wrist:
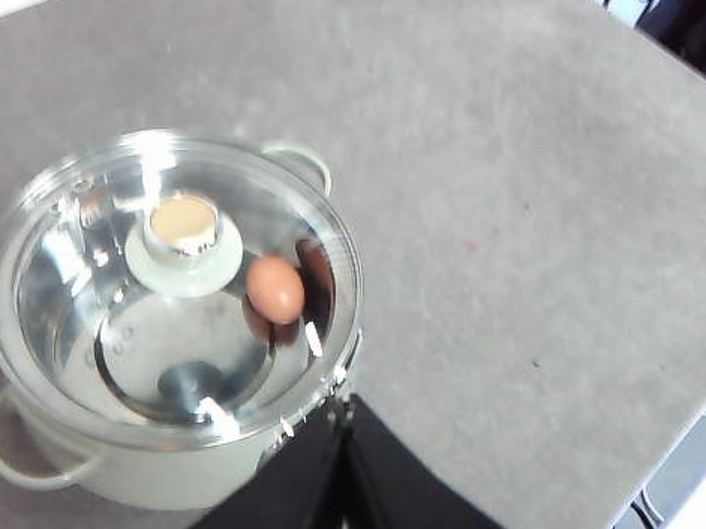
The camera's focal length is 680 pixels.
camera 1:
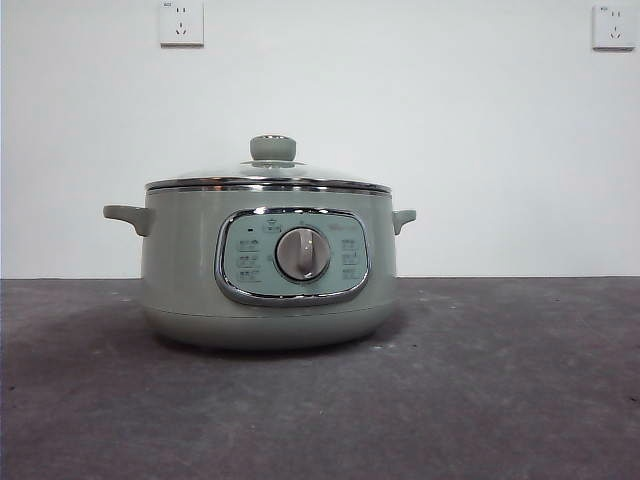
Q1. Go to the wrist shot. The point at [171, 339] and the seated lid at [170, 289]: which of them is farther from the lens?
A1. the point at [171, 339]

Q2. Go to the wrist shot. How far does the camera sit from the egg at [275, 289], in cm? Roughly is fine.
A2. 52cm

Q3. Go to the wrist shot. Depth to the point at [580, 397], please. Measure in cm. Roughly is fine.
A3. 60cm

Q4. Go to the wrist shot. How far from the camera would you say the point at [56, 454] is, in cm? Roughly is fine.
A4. 43cm

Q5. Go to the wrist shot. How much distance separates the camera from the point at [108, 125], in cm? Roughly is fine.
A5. 69cm

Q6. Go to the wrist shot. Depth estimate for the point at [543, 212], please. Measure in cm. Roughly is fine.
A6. 72cm

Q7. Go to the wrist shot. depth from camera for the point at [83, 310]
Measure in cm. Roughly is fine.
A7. 51cm

